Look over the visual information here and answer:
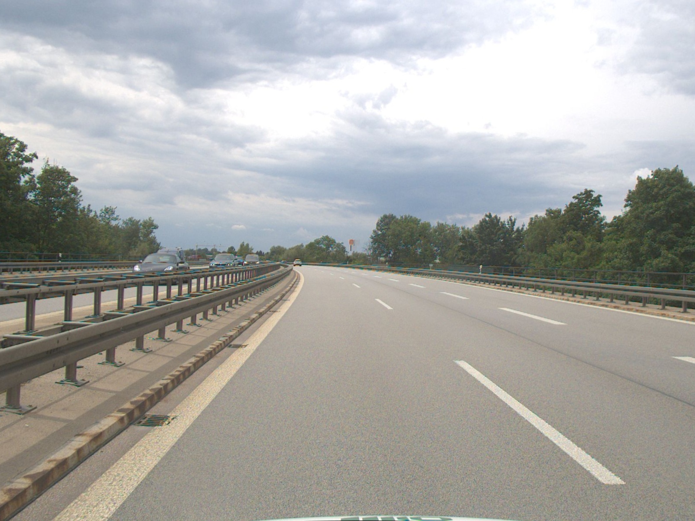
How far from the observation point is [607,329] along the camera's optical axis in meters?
15.2

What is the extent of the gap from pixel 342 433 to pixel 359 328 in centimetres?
956

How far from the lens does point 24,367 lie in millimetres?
5333

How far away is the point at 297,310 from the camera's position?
21.1 m

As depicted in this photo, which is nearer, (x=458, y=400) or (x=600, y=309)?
(x=458, y=400)

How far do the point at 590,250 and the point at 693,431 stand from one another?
53.8 metres

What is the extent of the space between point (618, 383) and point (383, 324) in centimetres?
804

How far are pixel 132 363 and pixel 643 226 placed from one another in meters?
48.4

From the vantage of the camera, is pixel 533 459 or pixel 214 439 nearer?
pixel 533 459

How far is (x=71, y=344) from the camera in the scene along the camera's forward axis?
6.42 metres

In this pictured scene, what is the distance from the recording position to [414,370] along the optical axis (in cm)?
951

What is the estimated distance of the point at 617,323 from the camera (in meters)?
16.8

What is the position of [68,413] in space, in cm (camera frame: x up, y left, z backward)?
(-125, 241, -610)

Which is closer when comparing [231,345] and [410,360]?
[410,360]

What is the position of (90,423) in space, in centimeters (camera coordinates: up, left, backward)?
(-130, 215, -591)

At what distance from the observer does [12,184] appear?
60.8 metres

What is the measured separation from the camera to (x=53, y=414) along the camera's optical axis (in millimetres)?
5940

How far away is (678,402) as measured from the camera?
7.42m

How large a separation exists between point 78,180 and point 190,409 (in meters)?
68.8

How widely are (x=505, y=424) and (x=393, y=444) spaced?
1.22 metres

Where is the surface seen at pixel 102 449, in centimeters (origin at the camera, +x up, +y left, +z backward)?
(-141, 191, -552)

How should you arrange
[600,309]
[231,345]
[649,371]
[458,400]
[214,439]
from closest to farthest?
1. [214,439]
2. [458,400]
3. [649,371]
4. [231,345]
5. [600,309]

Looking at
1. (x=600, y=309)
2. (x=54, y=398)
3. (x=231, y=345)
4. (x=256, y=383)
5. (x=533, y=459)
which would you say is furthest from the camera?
(x=600, y=309)
